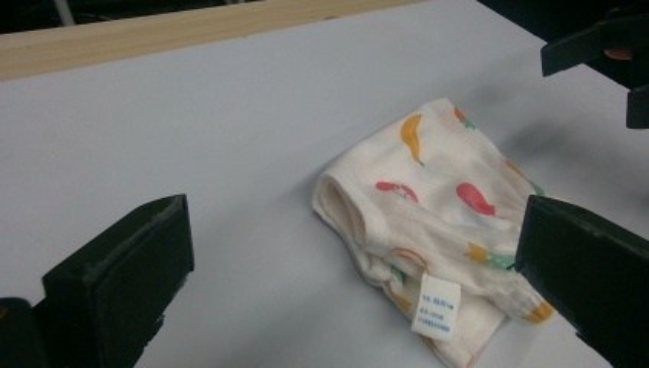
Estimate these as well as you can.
Can you estimate how far the surface at <362, 264> is from the surface at <609, 54>?
9.8 in
Is the surface at <89, 207> nearer than 14 in to the camera or not?
Yes
How much farther off is the surface at <629, 19> than the surface at <502, 270>?
2.6 in
What is the distance between the camera and the surface at <609, 54>?
9.8 in
